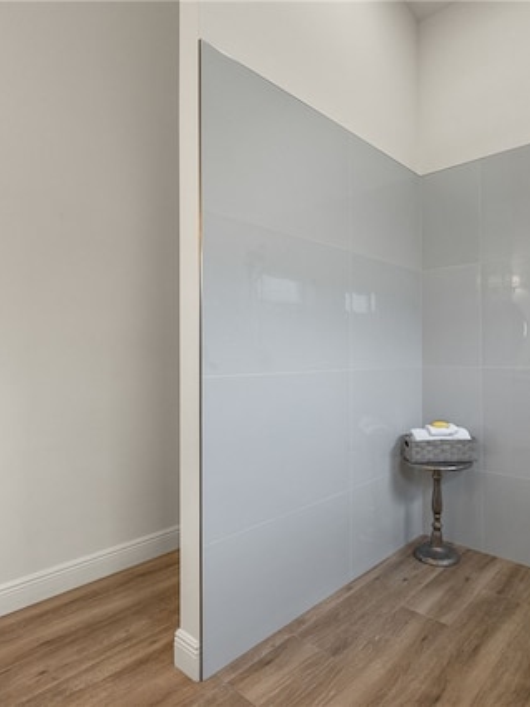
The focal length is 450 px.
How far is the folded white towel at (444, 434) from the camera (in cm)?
204.3
